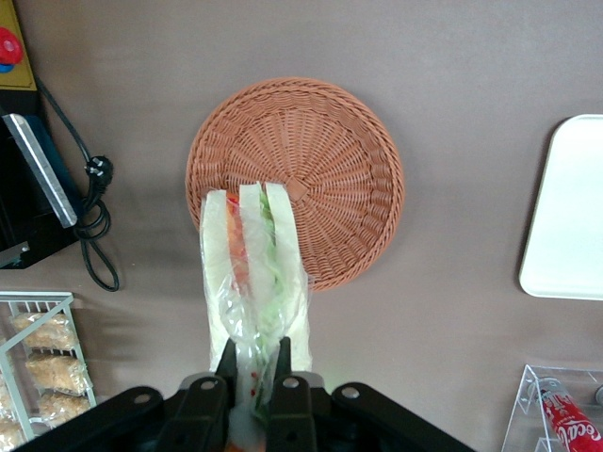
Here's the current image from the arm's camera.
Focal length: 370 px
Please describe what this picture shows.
A black gripper holds a plastic-wrapped sandwich above a grey surface, on which there are a round wicker basket, a white tray, a white rack of packaged food, a clear container with a red bottle, and part of a black and yellow device with a coiled cable.
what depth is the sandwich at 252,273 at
~6.2 inches
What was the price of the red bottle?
The photo cannot tell.
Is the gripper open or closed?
The gripper is closed around a wrapped item.
